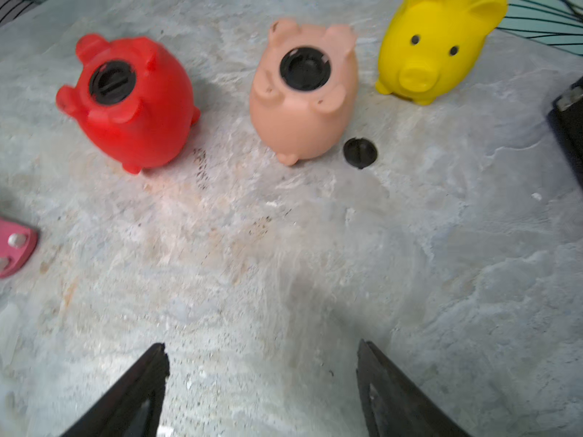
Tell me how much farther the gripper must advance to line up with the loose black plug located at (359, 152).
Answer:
219 mm
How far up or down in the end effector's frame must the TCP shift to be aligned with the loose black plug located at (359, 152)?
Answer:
up 22 mm
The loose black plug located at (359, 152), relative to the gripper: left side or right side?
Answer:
right
